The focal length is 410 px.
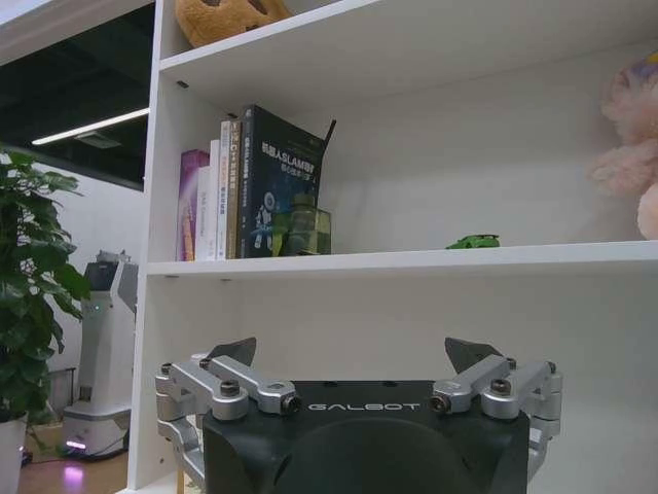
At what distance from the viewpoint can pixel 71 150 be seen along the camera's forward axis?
676.9cm

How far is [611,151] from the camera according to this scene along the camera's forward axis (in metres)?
0.485

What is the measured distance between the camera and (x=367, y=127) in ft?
2.511

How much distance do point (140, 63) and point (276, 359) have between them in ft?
15.223

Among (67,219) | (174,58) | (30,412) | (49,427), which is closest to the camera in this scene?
(174,58)

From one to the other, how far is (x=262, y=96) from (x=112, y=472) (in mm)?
2530

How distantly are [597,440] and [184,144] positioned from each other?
804 mm

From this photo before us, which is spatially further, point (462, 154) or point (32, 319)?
point (32, 319)

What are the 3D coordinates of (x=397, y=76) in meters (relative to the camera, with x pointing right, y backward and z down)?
(0.118, -0.689, -0.297)

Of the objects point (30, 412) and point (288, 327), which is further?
point (30, 412)

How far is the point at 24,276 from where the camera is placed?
2.054 metres

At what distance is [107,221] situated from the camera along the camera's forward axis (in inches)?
160.43

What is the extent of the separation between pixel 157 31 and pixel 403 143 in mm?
470

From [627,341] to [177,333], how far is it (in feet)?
2.274

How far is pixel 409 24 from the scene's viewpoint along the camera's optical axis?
1.826 feet

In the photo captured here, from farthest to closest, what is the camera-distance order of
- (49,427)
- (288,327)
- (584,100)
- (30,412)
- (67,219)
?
(67,219) → (49,427) → (30,412) → (288,327) → (584,100)

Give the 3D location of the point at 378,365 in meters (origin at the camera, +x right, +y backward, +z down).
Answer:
(0.089, -0.709, 0.202)

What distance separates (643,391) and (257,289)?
0.652 metres

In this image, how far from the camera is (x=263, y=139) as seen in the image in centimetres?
66.7

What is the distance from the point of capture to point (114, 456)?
259.6 centimetres

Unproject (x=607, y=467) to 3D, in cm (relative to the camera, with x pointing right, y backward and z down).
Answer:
(38.6, -55.3, 30.0)

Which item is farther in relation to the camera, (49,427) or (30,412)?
(49,427)

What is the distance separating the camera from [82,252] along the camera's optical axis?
3.822 m
